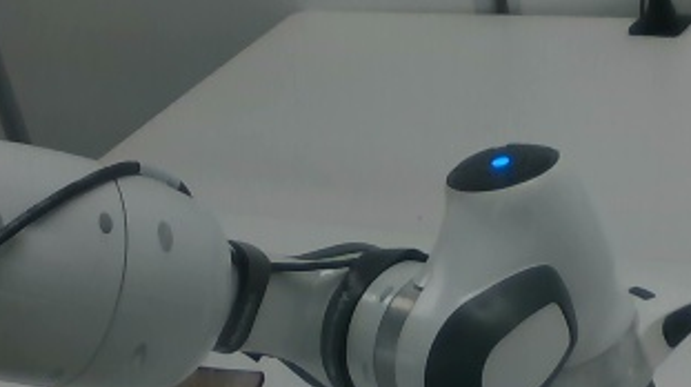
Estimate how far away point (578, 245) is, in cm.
80.0
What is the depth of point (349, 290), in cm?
81.8
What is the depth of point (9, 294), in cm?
57.2
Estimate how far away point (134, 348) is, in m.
0.609
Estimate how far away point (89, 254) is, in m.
0.590
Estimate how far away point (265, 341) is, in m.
0.810
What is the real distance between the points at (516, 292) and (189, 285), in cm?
22.4
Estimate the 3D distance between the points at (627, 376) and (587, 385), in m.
0.028
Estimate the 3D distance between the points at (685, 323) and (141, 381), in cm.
40.1
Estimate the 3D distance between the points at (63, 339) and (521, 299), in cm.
28.1
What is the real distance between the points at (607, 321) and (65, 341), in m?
0.366
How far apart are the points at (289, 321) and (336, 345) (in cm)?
3.2
